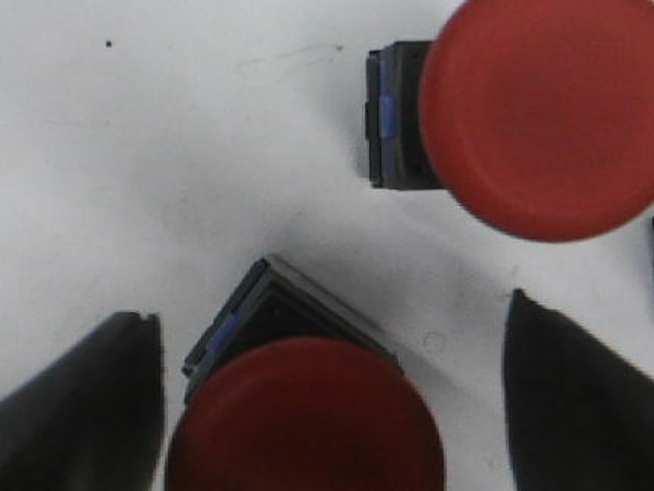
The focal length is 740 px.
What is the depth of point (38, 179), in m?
0.169
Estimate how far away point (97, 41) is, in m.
0.169
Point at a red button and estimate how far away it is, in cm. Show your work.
Position in the image: (305, 456)
Opposite edges: (168, 460), (444, 460)
Size in the image = 444 - 168 = 276 px
Real size ~ 3.8 cm
Distance = focal length * real size / size in the image = 740 * 3.8 / 276 = 10.2 cm
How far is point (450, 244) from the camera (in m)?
0.179
